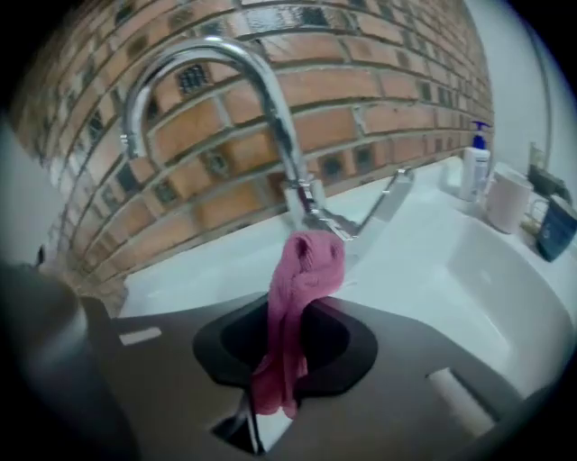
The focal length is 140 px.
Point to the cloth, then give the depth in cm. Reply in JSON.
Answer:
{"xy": [302, 296], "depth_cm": 7.9}

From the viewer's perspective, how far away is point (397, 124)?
0.558ft

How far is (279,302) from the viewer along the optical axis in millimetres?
80

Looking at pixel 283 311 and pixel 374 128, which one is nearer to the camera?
pixel 283 311

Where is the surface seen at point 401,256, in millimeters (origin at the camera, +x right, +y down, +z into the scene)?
(161, 40, 161)

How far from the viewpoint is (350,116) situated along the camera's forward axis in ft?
0.52

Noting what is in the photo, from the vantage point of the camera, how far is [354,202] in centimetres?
21.8

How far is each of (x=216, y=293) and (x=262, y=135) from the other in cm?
24.3

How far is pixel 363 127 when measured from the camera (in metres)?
0.17

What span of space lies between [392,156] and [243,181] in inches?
10.54

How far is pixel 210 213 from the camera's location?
195mm

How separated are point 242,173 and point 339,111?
16.5 centimetres

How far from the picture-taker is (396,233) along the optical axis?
0.18m

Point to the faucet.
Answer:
(262, 98)

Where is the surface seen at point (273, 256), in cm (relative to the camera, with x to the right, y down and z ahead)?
(-2.4, 4.3, 20.7)

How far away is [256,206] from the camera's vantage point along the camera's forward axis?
20.5 centimetres

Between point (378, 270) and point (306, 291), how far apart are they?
13.6 cm

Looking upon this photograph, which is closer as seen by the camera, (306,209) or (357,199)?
(306,209)
